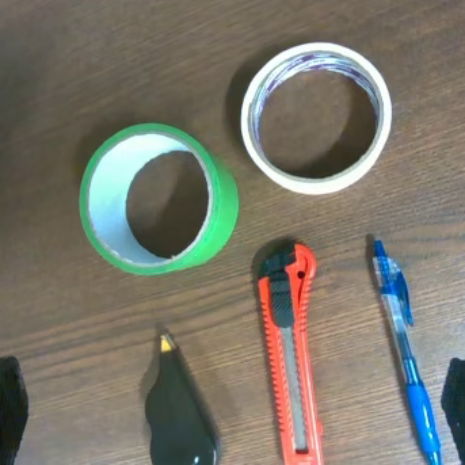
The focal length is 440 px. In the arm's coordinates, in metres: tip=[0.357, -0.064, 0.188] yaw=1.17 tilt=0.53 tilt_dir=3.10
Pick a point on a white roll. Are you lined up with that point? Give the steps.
White roll: at (311, 57)
Spot straight below the gripper: (299, 293)
Error right in the image ≈ 0.009 m
Error up in the image ≈ 0.148 m
Image right, in the arm's axes = (cos(yaw), sin(yaw)) = (cos(1.17), sin(1.17)) = (0.390, 0.921)
Image up, in the arm's axes = (-sin(yaw), cos(yaw)) = (-0.921, 0.390)
Move = error right × image right + error up × image up = 0.009 × (0.390, 0.921) + 0.148 × (-0.921, 0.390) = (-0.133, 0.066) m
New position = tip + move = (0.357, -0.064) + (-0.133, 0.066) = (0.224, 0.002) m
Length of the move = √((-0.133)² + 0.066²) = 0.148 m
Lined up (within 0.02 m)? 0.148 ≥ 0.02, so no
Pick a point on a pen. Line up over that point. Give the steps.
Pen: at (392, 279)
Spot straight below the gripper: (299, 293)
Error right in the image ≈ 0.057 m
Error up in the image ≈ 0.010 m
Image right, in the arm's axes = (cos(yaw), sin(yaw)) = (cos(1.17), sin(1.17)) = (0.390, 0.921)
Image up, in the arm's axes = (-sin(yaw), cos(yaw)) = (-0.921, 0.390)
Move = error right × image right + error up × image up = 0.057 × (0.390, 0.921) + 0.010 × (-0.921, 0.390) = (0.013, 0.056) m
New position = tip + move = (0.357, -0.064) + (0.013, 0.056) = (0.370, -0.008) m
Length of the move = √(0.013² + 0.056²) = 0.057 m
Lined up to begin with (within 0.02 m)? 0.057 ≥ 0.02, so no
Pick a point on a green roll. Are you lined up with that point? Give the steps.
Green roll: at (148, 140)
Spot straight below the gripper: (299, 293)
Error right in the image ≈ -0.092 m
Error up in the image ≈ 0.096 m
Image right, in the arm's axes = (cos(yaw), sin(yaw)) = (cos(1.17), sin(1.17)) = (0.390, 0.921)
Image up, in the arm's axes = (-sin(yaw), cos(yaw)) = (-0.921, 0.390)
Move = error right × image right + error up × image up = -0.092 × (0.390, 0.921) + 0.096 × (-0.921, 0.390) = (-0.124, -0.047) m
New position = tip + move = (0.357, -0.064) + (-0.124, -0.047) = (0.233, -0.111) m
Length of the move = √((-0.124)² + (-0.047)²) = 0.133 m
Lined up (within 0.02 m)? 0.133 ≥ 0.02, so no
